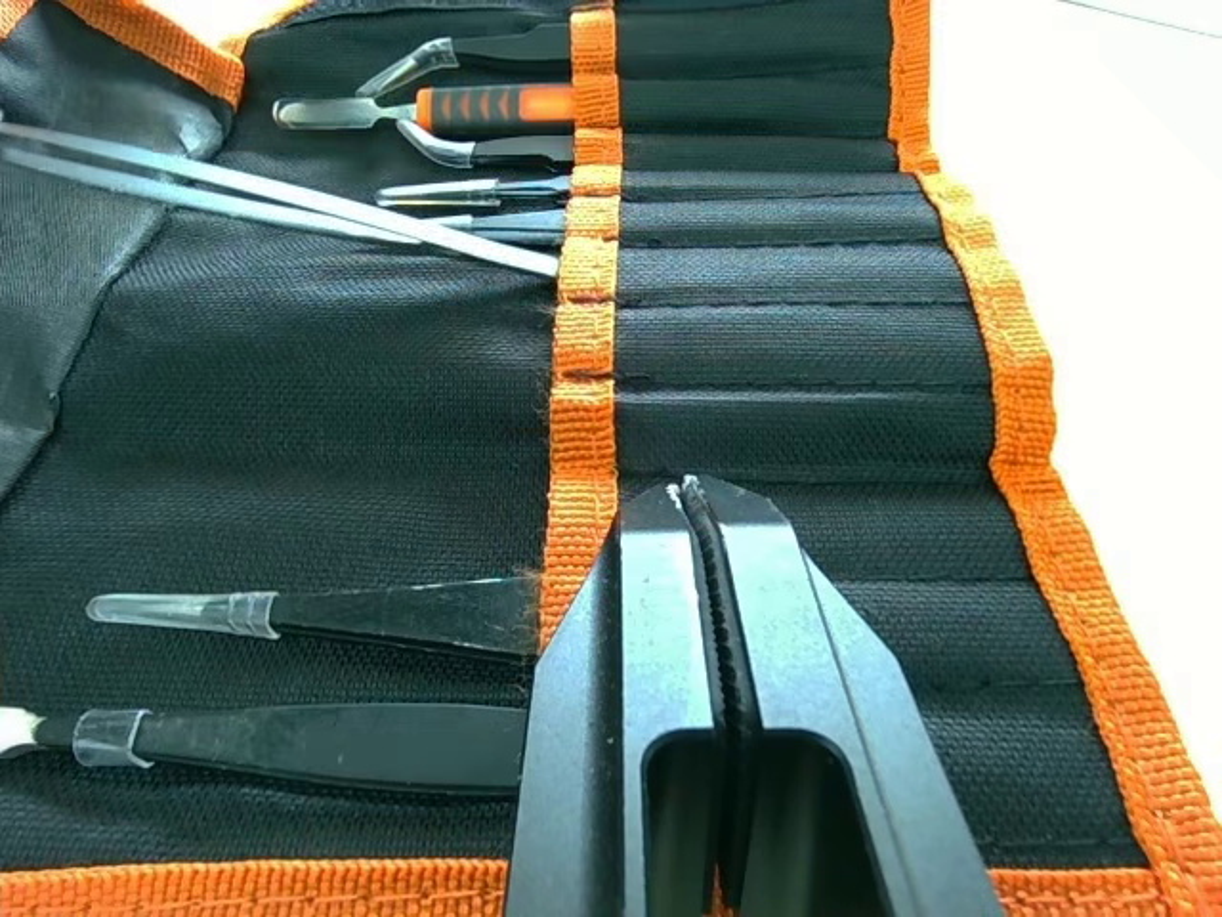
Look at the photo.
The tool roll @ <249, 405> and the orange handle @ <472, 109> are 9.1 centimeters apart.
When the tool roll @ <249, 405> and the tweezers @ <273, 201> are compared by camera distance, the farther is the tweezers.
The longest measurement of the orange handle @ <472, 109> is around 3.7 centimeters.
The range from the camera to the orange handle @ <472, 109> is 17.2 centimeters.
